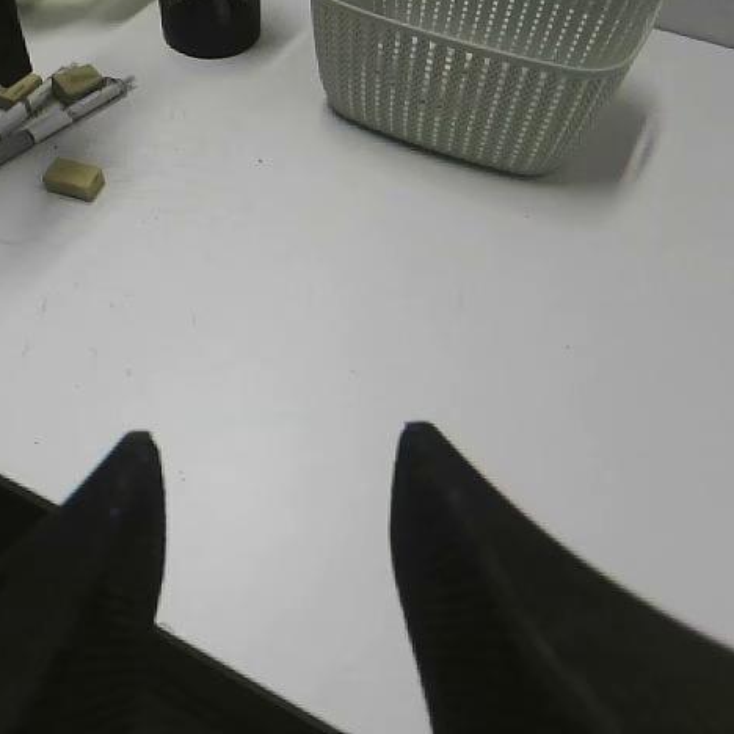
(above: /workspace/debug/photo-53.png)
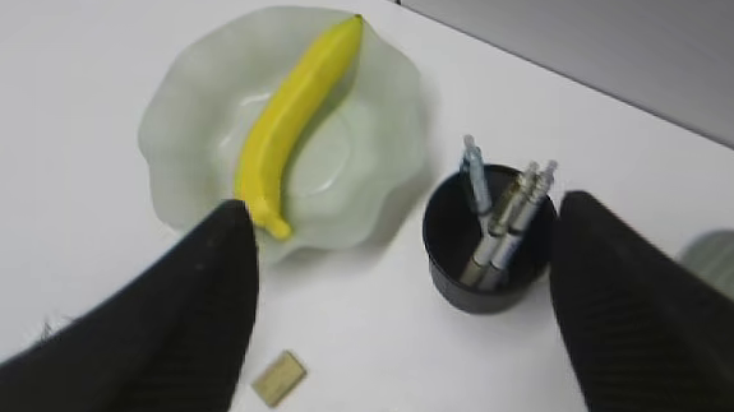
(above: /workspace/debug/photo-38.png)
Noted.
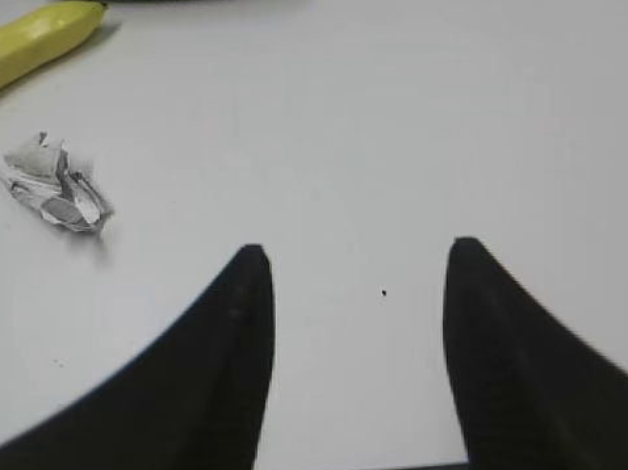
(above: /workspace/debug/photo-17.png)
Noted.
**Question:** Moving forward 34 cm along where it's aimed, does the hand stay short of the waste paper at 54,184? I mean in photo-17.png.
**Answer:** No.

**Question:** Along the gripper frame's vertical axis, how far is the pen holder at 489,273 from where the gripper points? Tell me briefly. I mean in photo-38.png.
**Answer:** 20.0 cm down in the tool frame.

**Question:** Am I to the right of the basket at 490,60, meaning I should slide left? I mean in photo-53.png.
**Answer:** No.

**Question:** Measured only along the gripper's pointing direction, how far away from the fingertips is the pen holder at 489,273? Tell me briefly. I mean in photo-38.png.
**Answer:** Approximately 24.1 cm.

